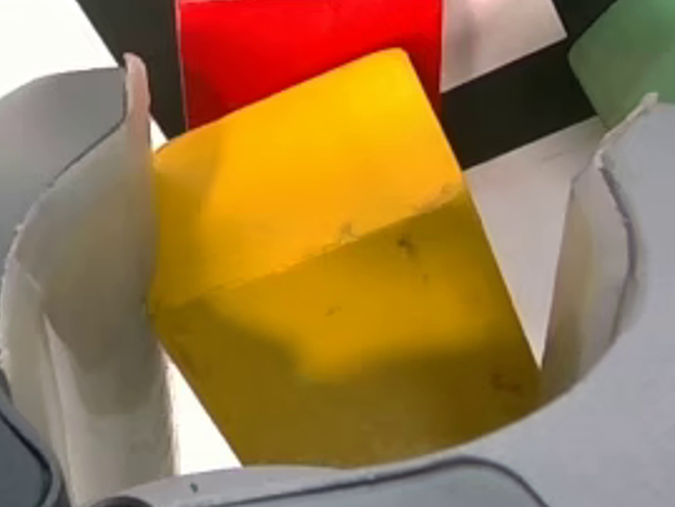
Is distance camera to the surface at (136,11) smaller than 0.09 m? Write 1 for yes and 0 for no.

0

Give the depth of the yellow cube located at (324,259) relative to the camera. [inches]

The camera is 4.4 in from the yellow cube located at (324,259).

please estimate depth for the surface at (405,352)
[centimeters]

Looks like 11.8 cm.

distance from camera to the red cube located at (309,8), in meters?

It's roughly 0.146 m from the lens.

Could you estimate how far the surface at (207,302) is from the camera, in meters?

I'd say 0.113 m.

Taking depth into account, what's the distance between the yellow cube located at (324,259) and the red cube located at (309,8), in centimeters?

It comes to 5.0 cm.

